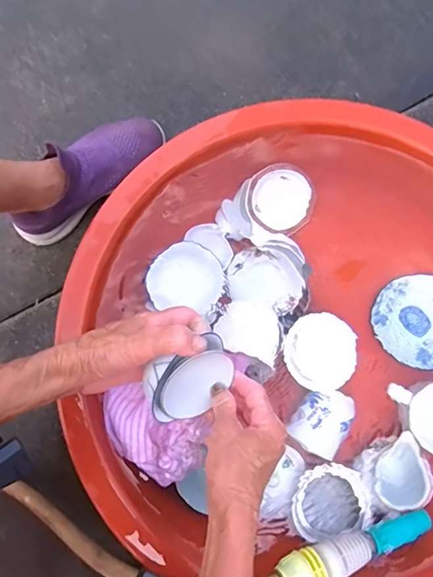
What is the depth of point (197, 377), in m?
0.387
